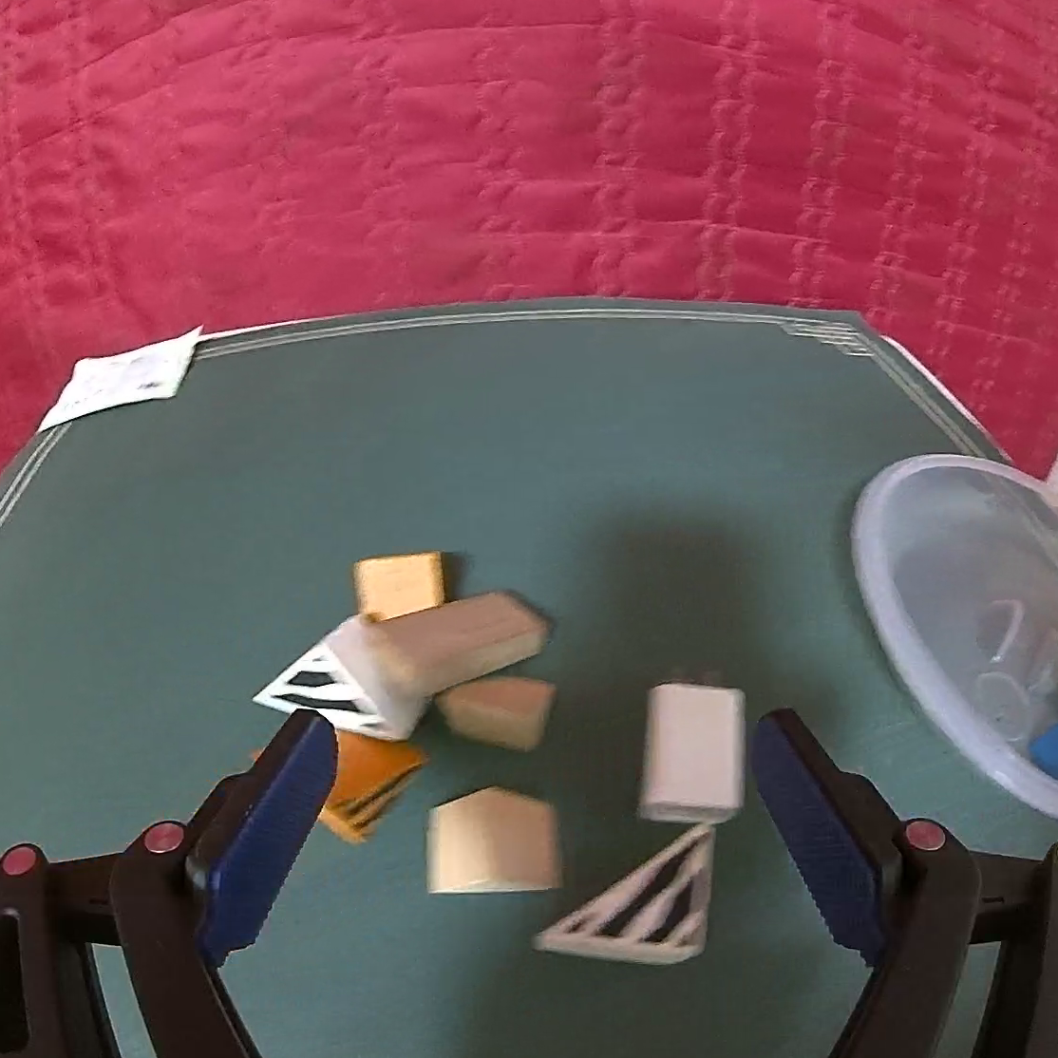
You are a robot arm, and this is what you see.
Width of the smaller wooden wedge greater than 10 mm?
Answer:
yes
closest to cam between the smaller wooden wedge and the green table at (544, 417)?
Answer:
Comparing how far the smaller wooden wedge and the green table are from the camera, the nearer is the smaller wooden wedge.
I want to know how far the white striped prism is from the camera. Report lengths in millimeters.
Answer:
Looking through the camera, the white striped prism is about 183 mm away.
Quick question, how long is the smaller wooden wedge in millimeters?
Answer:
Tip to tip, the smaller wooden wedge measures about 38 mm.
